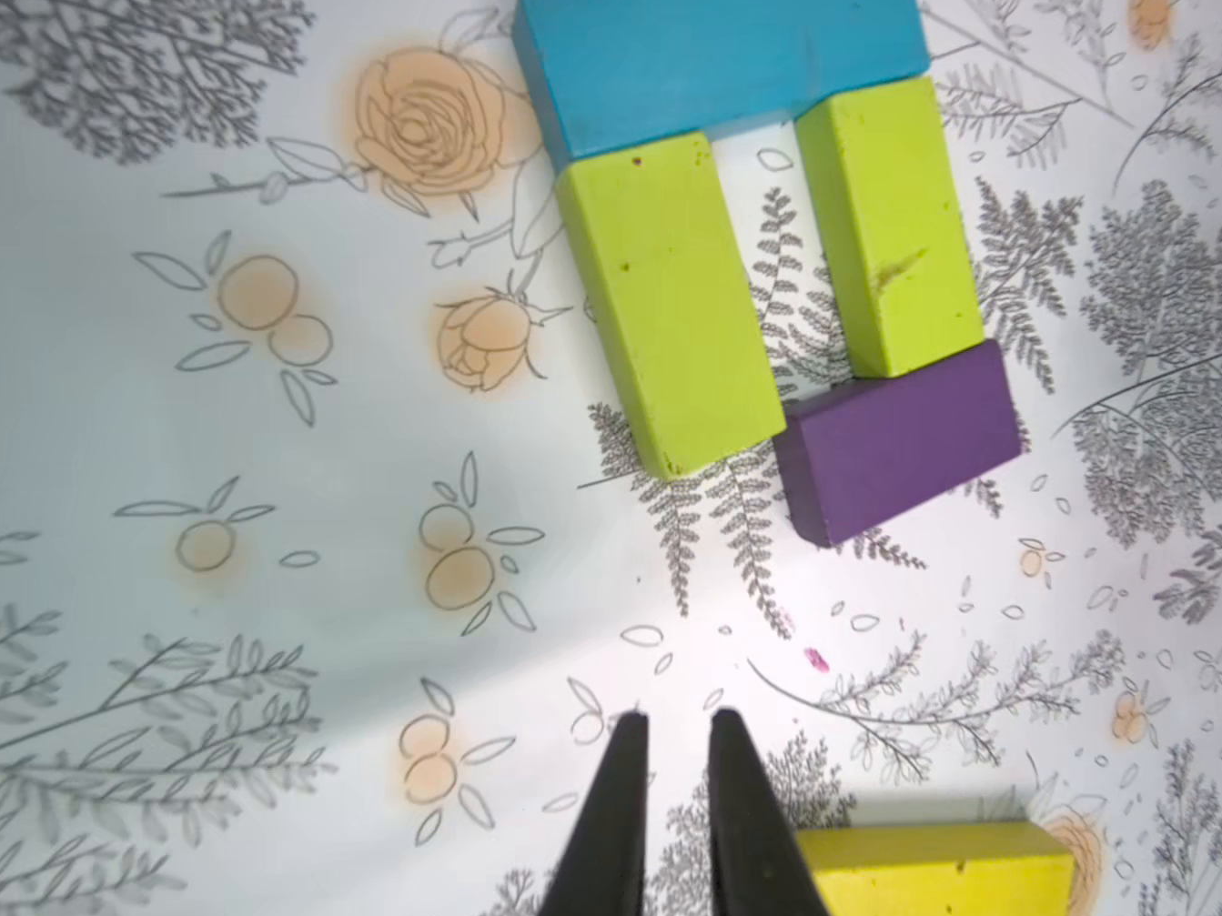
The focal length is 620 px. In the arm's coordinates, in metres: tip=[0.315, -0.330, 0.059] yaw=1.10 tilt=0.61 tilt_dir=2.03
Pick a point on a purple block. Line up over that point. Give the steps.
Purple block: pixel (882, 444)
Spot straight below the gripper: (599, 647)
Gap right in the image ≈ 0.061 m
Gap up in the image ≈ 0.040 m
Image right, in the arm's axes = (cos(yaw), sin(yaw)) = (cos(1.10), sin(1.10)) = (0.454, 0.891)
Image up, in the arm's axes = (-sin(yaw), cos(yaw)) = (-0.891, 0.454)
Move = gap right × image right + gap up × image up = 0.061 × (0.454, 0.891) + 0.040 × (-0.891, 0.454) = (-0.008, 0.073) m
Target = tip + move = (0.315, -0.330) + (-0.008, 0.073) = (0.307, -0.257) m
Length of the move = √((-0.008)² + 0.073²) = 0.073 m
Lined up already (within 0.02 m)? 0.073 ≥ 0.02, so no
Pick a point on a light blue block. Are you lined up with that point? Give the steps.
Light blue block: pixel (663, 53)
Spot straight below the gripper: (599, 647)
Gap right in the image ≈ 0.009 m
Gap up in the image ≈ 0.112 m
Image right, in the arm's axes = (cos(yaw), sin(yaw)) = (cos(1.10), sin(1.10)) = (0.454, 0.891)
Image up, in the arm's axes = (-sin(yaw), cos(yaw)) = (-0.891, 0.454)
Move = gap right × image right + gap up × image up = 0.009 × (0.454, 0.891) + 0.112 × (-0.891, 0.454) = (-0.096, 0.059) m
Target = tip + move = (0.315, -0.330) + (-0.096, 0.059) = (0.219, -0.271) m
Length of the move = √((-0.096)² + 0.059²) = 0.113 m
Lined up (within 0.02 m)? 0.113 ≥ 0.02, so no
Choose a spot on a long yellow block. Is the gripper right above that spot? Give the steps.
Long yellow block: pixel (639, 201)
Spot straight below the gripper: (599, 647)
Gap right in the image ≈ 0.004 m
Gap up in the image ≈ 0.085 m
Image right, in the arm's axes = (cos(yaw), sin(yaw)) = (cos(1.10), sin(1.10)) = (0.454, 0.891)
Image up, in the arm's axes = (-sin(yaw), cos(yaw)) = (-0.891, 0.454)
Move = gap right × image right + gap up × image up = 0.004 × (0.454, 0.891) + 0.085 × (-0.891, 0.454) = (-0.074, 0.042) m
Target = tip + move = (0.315, -0.330) + (-0.074, 0.042) = (0.241, -0.288) m
Length of the move = √((-0.074)² + 0.042²) = 0.085 m
Lined up (within 0.02 m)? 0.085 ≥ 0.02, so no
